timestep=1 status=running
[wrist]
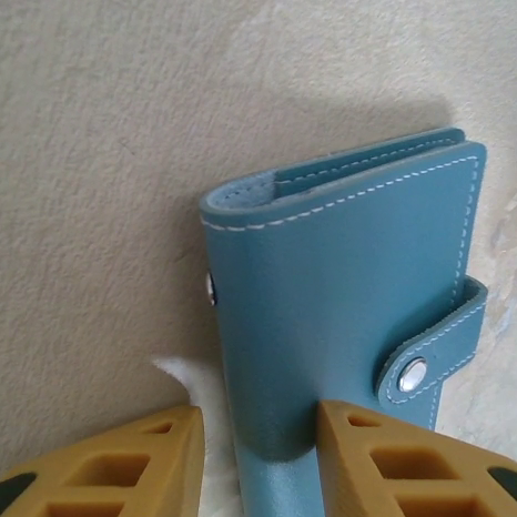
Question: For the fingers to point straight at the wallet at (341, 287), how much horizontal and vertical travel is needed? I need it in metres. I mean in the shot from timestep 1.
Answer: Right 0.016 m / up 0.032 m

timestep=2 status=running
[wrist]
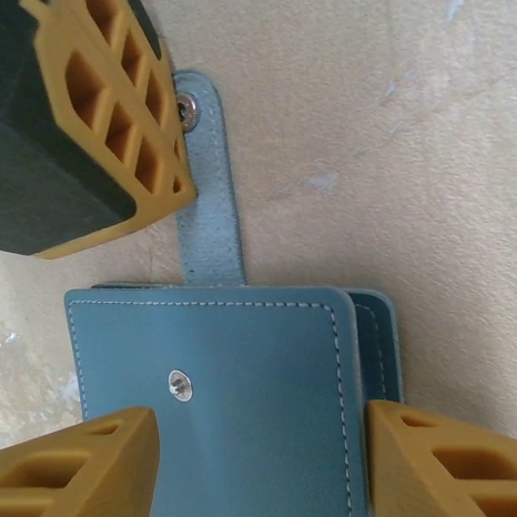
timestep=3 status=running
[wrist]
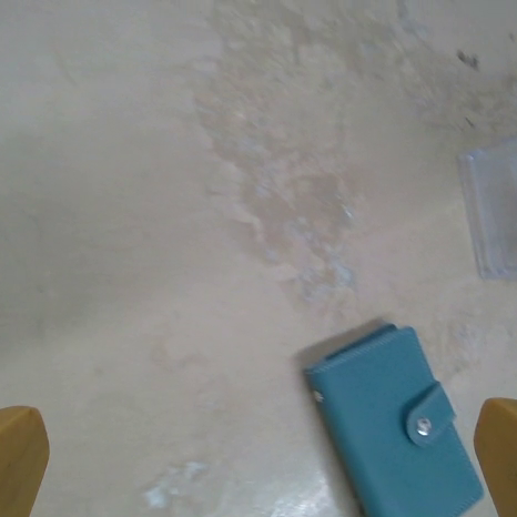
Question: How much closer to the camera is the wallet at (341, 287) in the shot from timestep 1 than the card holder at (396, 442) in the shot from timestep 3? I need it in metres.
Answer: 0.150 m

